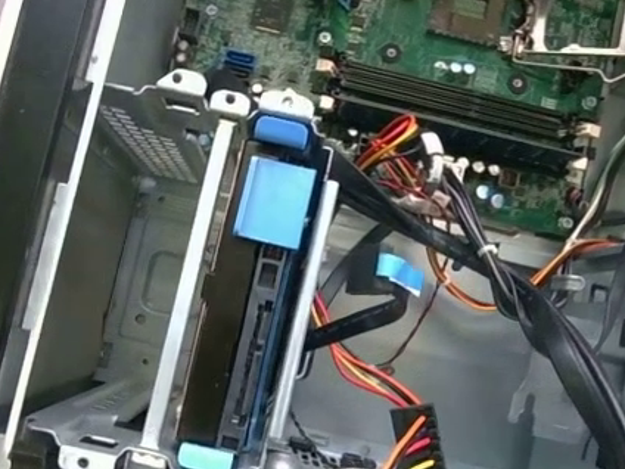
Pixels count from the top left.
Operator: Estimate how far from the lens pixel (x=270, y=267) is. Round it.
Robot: 7 inches
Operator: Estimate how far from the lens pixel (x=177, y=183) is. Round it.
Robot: 13 inches
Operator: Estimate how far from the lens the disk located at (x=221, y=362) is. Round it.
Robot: 7 inches
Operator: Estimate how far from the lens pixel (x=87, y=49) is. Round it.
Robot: 7 inches
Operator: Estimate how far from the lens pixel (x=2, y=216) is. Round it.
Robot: 6 inches
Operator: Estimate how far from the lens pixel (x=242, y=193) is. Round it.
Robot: 7 inches
